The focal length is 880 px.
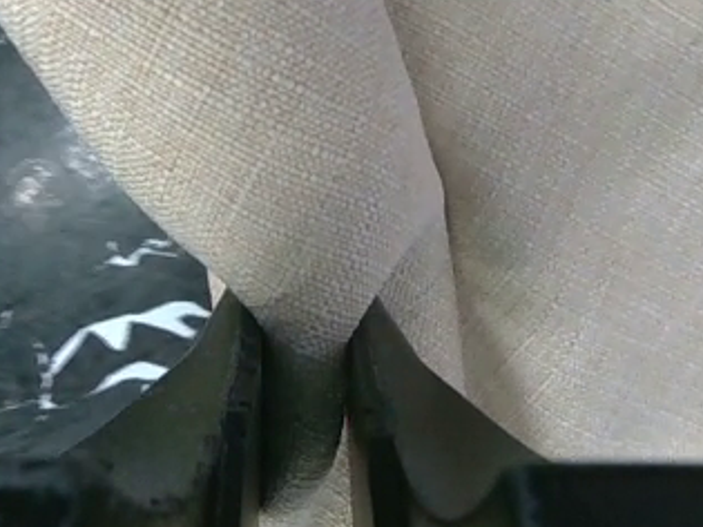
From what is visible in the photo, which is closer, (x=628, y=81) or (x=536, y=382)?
(x=628, y=81)

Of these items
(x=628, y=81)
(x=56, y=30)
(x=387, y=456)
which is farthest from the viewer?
(x=628, y=81)

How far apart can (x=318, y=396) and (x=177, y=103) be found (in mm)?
45

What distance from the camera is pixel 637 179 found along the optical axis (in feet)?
0.501

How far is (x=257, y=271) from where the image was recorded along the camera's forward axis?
11.7 cm

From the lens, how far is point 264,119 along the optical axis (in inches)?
4.28

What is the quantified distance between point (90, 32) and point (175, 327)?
0.073m

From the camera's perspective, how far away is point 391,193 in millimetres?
117

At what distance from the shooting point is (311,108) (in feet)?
0.358

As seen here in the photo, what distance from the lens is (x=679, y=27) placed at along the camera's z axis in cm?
14.1

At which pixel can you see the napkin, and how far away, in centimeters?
[668, 164], 15.2 centimeters

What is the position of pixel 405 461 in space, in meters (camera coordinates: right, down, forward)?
(0.005, 0.017, 0.078)

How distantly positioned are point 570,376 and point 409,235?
0.063m

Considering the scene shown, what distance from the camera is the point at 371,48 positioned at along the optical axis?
0.114 metres

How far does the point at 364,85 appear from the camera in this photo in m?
0.112

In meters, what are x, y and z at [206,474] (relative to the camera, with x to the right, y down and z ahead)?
(-0.012, 0.017, 0.073)

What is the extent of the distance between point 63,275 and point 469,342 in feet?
0.251

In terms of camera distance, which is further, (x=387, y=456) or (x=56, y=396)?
(x=56, y=396)
